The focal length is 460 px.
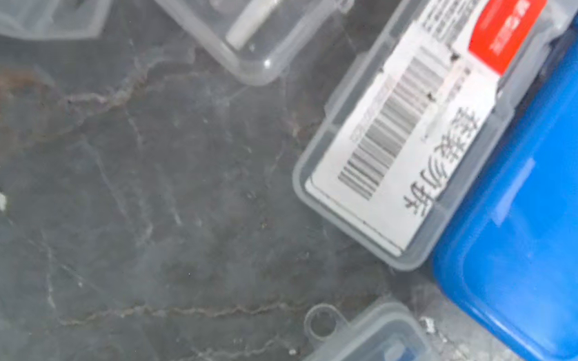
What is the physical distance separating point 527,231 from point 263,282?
0.243 ft

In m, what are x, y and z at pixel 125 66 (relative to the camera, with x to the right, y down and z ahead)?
(-0.045, -0.031, 0.135)

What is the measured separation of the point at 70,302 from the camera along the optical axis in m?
0.137

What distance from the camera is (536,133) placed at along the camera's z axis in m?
0.117

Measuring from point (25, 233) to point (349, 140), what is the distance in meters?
0.092

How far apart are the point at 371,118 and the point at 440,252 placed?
1.52 inches

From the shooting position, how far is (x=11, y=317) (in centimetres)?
13.7

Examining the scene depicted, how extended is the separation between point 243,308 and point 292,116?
0.053 meters

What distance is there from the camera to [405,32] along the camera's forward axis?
116mm

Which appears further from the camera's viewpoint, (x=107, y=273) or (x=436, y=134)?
(x=107, y=273)

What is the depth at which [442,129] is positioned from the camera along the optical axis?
11.6 cm

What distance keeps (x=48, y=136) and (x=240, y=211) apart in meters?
0.056

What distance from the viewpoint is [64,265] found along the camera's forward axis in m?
0.137

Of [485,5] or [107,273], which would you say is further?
[107,273]

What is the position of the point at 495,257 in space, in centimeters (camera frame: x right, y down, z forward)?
(5.5, 1.9, 11.8)

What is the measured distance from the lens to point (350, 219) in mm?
118

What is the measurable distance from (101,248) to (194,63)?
0.055 metres

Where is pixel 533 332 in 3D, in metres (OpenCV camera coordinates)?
(0.065, 0.038, 0.119)

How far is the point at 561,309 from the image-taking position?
118 millimetres

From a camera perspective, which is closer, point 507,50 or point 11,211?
point 507,50

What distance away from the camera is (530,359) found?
0.395 ft
